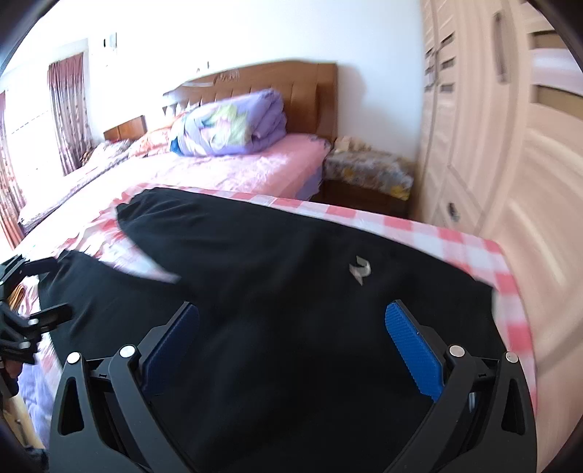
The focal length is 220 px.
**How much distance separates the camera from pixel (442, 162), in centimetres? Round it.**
77 cm

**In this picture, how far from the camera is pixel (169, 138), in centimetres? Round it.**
123 cm

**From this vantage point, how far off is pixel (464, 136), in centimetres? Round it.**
52 cm

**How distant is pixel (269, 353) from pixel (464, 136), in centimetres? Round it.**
81 cm

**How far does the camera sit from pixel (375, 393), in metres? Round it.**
0.16 m

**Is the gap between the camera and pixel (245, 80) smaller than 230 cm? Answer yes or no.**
yes

